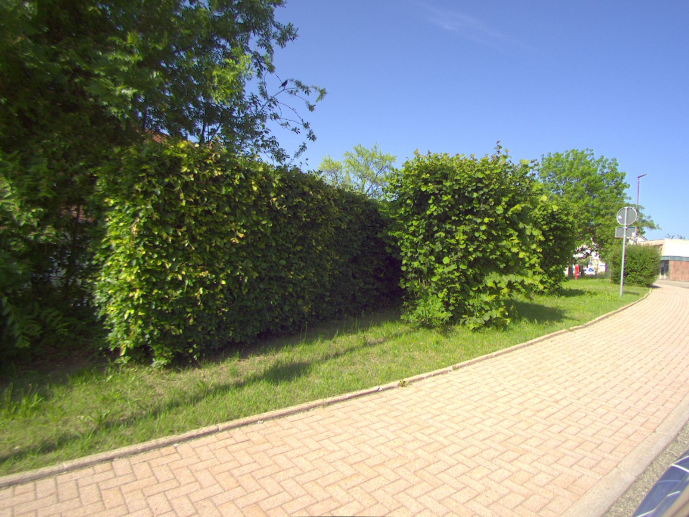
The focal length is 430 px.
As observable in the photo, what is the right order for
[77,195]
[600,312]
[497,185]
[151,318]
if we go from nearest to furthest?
1. [151,318]
2. [77,195]
3. [497,185]
4. [600,312]

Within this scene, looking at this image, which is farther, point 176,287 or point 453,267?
point 453,267

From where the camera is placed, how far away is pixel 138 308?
170 inches

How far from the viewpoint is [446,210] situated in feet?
23.5

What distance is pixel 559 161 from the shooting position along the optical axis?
40.1m

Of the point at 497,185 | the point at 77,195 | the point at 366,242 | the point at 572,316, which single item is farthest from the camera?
the point at 572,316

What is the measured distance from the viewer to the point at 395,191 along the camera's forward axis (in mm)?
7475

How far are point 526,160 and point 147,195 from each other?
21.3 feet

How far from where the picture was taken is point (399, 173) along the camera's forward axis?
7770 mm

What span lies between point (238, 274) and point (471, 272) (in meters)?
3.97

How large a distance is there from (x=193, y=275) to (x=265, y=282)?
1.10m

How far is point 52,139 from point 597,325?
965cm

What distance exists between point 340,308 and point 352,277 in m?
0.79

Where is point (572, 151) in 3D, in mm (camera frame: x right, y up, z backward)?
(20225, 9171, -37884)

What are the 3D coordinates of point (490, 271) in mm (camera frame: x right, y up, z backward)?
(2510, -216, -7370)

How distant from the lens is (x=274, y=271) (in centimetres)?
559

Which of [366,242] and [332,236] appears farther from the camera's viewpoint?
[366,242]

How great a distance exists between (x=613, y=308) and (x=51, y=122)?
12.1 meters

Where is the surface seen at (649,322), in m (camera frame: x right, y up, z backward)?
(6.85, -1.39, -9.64)

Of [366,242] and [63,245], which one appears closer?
[63,245]

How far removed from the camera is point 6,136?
4.59 metres

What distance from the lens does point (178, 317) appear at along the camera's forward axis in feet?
15.0

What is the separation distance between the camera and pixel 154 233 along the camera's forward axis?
172 inches
